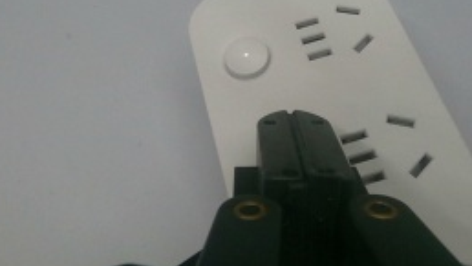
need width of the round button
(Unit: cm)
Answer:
1.4
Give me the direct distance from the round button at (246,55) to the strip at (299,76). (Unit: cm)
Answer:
1.8
